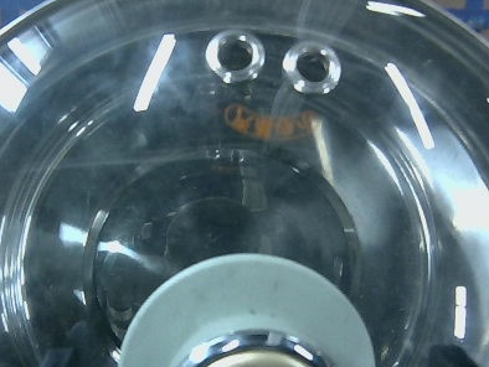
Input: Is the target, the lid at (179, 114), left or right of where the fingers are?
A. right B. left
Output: B
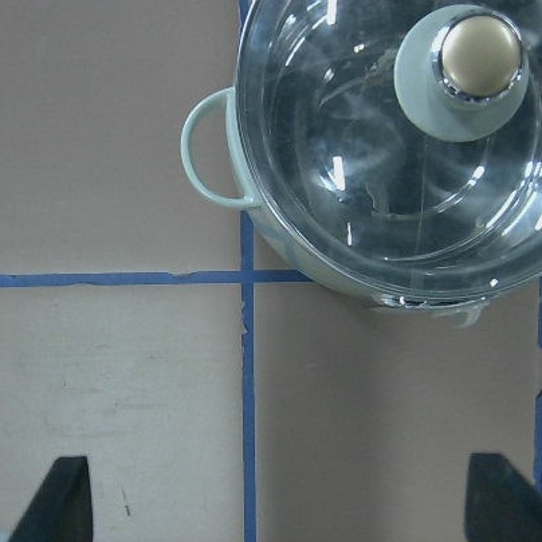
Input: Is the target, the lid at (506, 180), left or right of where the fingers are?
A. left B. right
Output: B
